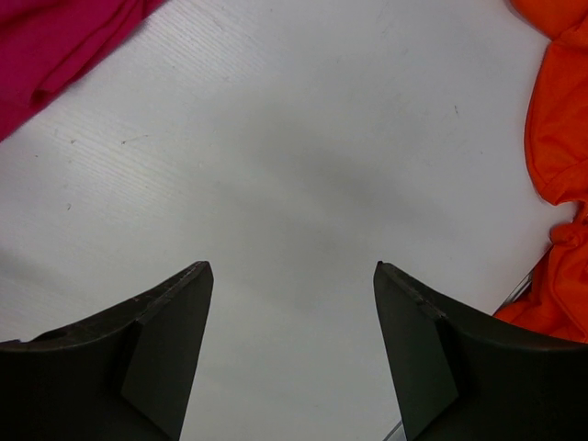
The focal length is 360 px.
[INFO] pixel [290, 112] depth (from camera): 27.9 centimetres.
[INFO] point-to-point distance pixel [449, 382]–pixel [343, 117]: 24.1 centimetres.
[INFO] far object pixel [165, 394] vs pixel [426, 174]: Pixel [426, 174].
